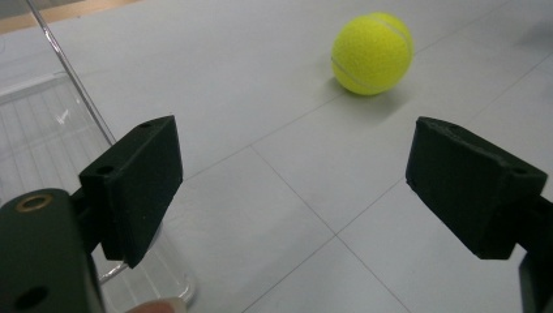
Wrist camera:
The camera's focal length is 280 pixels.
Query: Find the distance between the ball at (372, 54) and the camera. No need to be exact. Write numbers in words.
Result: Two hundred sixteen millimetres.
Query: Who is nearer to the camera, the tray at (52, 123) or the surface at (505, 292)?
Result: The surface at (505, 292).
Query: Farther one, the surface at (252, 137) or the surface at (347, 18)?
Result: The surface at (347, 18).
Query: Find the depth of the surface at (238, 97). No need to be exact. Write numbers in words.
Result: Two hundred fifty-two millimetres.
Query: camera-to-surface at (151, 16) minus camera-to-surface at (316, 298)? No need to be exact. Write numbers in words.
Result: One hundred ninety-nine millimetres.
Query: Let me know the depth of the surface at (68, 95). No need to be exact. Write numbers in words.
Result: Two hundred forty-seven millimetres.
Query: The ball at (372, 54) and the surface at (316, 298): distance? No need to be exact. Write numbers in words.
Result: One hundred seventy-five millimetres.
